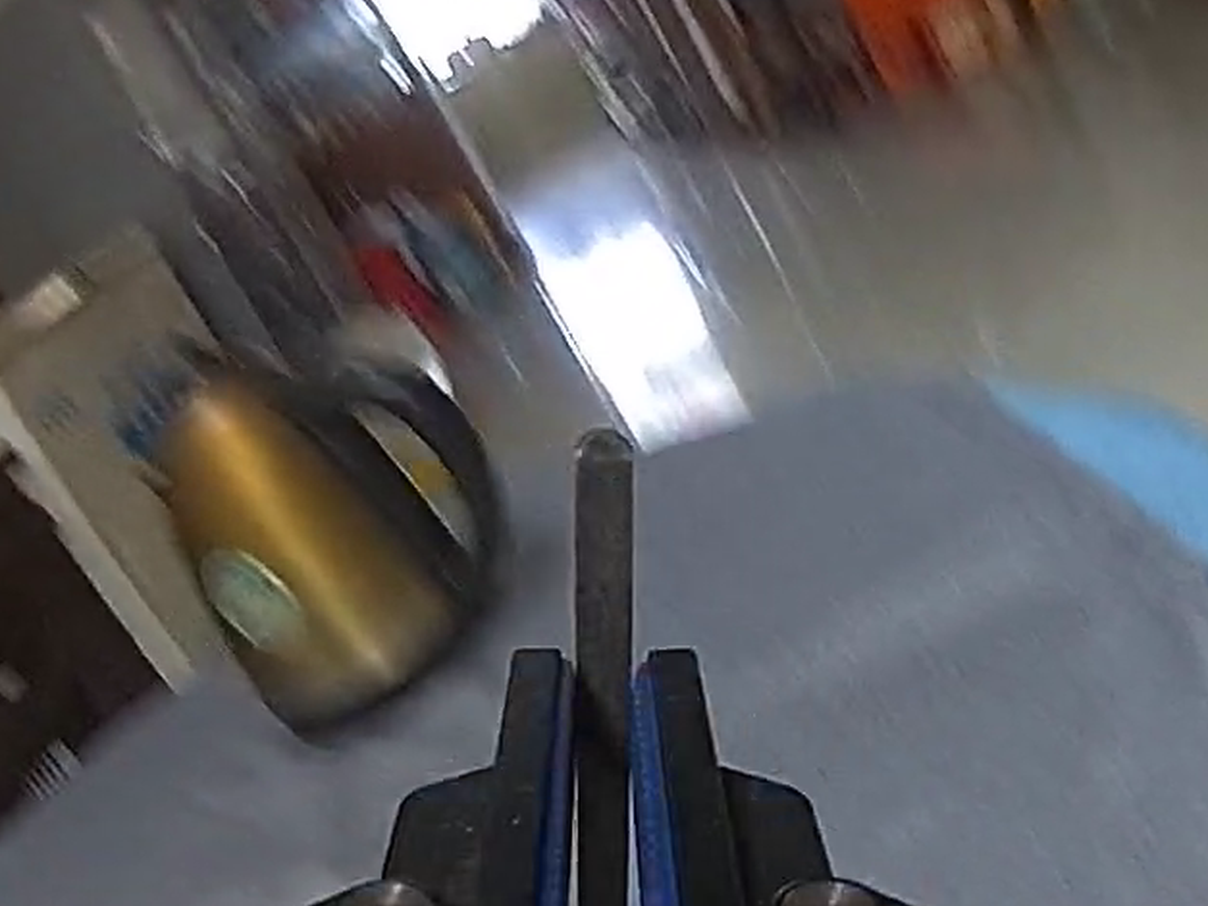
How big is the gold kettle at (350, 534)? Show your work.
Actual size ≈ 19.0 cm
Edges: (273, 370), (417, 677)
Apparent size = sqrt((417 - 273)^2 + (677 - 370)^2) = 339 px
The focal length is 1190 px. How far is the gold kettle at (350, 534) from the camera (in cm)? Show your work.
Distance = focal length * actual size / apparent size = 1190 * 19.0 / 339 = 66.7 cm
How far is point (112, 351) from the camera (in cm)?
223.5
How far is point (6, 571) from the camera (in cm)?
101.1
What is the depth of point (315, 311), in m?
3.617
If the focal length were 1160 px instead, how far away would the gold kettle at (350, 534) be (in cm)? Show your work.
Distance = focal length * actual size / apparent size = 1160 * 19.0 / 339 = 65.0 cm
